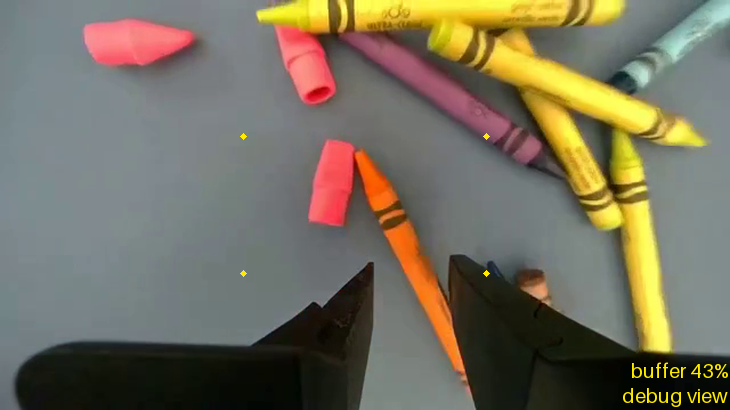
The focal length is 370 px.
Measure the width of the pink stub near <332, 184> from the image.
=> 1.1 cm
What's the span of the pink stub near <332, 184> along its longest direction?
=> 2.5 cm
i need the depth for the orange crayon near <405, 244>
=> 11.0 cm
